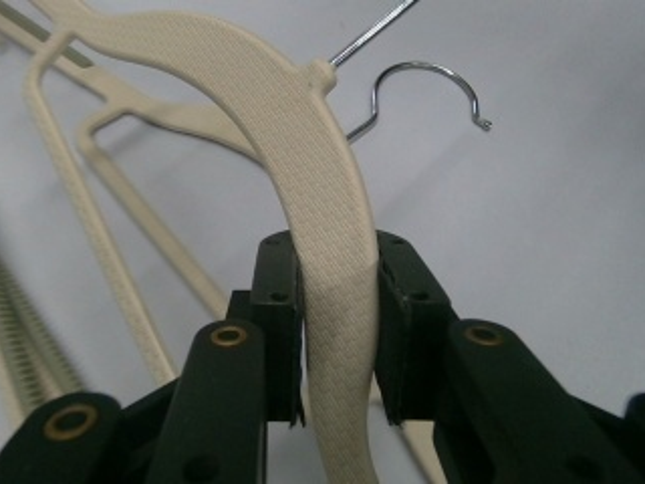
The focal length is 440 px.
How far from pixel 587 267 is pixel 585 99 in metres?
0.09

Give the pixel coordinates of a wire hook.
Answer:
(375, 101)

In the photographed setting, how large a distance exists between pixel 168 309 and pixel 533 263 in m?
0.13

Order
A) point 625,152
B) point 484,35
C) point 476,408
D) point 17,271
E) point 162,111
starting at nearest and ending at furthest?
point 476,408 → point 17,271 → point 162,111 → point 625,152 → point 484,35

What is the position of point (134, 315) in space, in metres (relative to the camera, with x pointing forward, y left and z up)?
(0.137, 0.061, -0.024)

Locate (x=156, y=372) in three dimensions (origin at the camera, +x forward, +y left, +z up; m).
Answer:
(0.119, 0.047, -0.037)

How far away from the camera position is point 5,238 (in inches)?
5.76

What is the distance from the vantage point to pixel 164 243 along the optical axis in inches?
6.00

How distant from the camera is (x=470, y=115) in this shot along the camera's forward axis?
0.645 ft

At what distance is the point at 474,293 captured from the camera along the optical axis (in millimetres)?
160

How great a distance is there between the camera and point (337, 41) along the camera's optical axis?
20.8cm

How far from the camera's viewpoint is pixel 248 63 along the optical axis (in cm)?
8.0

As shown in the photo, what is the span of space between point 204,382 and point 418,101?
170 millimetres

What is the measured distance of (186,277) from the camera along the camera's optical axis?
148 millimetres

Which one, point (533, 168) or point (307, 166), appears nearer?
point (307, 166)

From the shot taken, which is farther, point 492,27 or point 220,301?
point 492,27

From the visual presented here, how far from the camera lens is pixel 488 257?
6.56 inches
